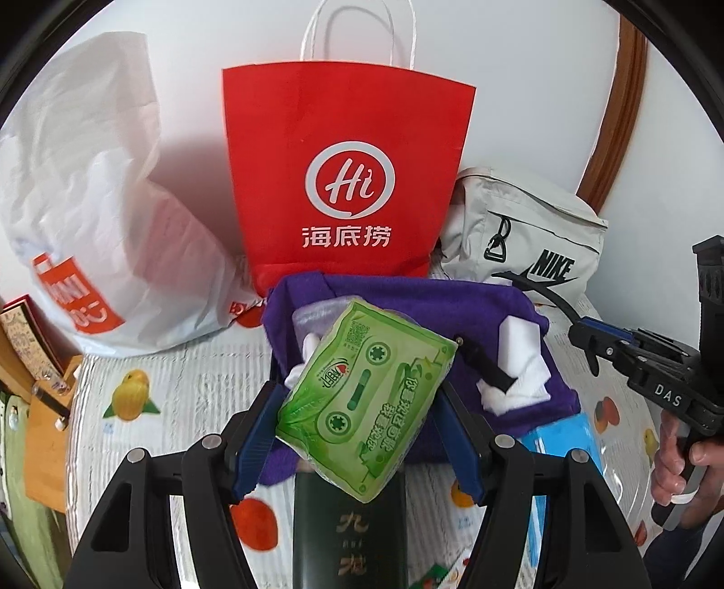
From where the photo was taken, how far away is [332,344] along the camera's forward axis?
119 mm

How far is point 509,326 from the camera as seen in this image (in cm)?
30.6

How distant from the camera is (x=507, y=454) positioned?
0.067m

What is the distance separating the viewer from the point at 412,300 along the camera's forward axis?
1.165 ft

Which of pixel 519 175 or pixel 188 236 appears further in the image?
pixel 519 175

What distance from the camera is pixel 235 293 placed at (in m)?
0.323

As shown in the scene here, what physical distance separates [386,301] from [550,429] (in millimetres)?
245

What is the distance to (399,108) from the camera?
19.1 centimetres

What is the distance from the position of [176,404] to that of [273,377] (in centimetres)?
12.2

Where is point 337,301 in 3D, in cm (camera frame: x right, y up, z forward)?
(-2.3, 1.6, 32.2)

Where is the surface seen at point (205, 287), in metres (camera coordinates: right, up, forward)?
(-0.160, 0.028, 0.261)

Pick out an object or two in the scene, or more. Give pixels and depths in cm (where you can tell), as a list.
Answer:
- purple towel [407, 299]: 35.4 cm
- red paper bag [348, 181]: 24.3 cm
- white plastic bag [90, 204]
- green tissue pack [362, 403]: 10.2 cm
- dark green box [348, 530]: 14.4 cm

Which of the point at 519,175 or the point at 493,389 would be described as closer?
the point at 493,389

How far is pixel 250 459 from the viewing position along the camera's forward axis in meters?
0.075

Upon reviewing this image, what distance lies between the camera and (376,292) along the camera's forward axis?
0.343 m

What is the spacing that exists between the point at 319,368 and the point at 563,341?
0.425 meters

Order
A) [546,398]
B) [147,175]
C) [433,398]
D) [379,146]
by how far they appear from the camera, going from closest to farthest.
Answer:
[433,398], [147,175], [379,146], [546,398]

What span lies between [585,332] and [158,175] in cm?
48.5
